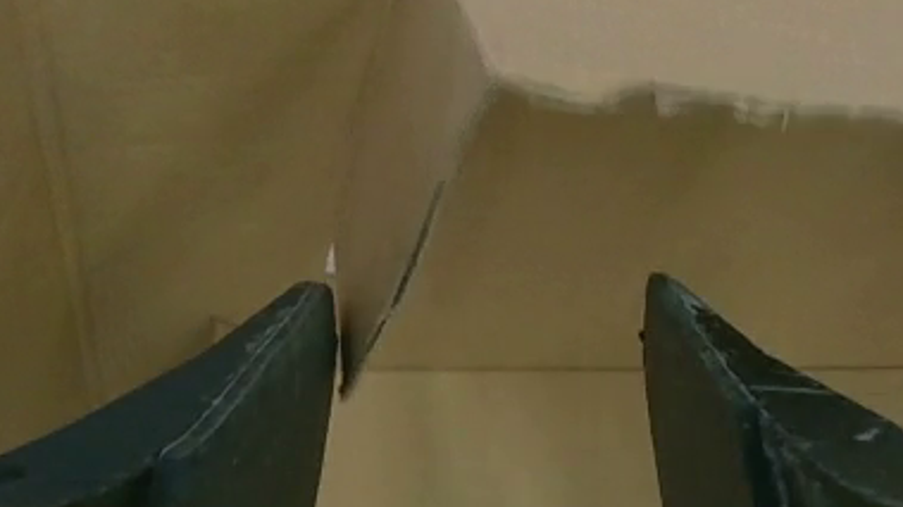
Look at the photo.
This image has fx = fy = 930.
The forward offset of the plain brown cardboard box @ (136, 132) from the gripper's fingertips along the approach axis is 4.2 centimeters.
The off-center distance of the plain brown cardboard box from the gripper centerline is 6.8 centimeters to the left.
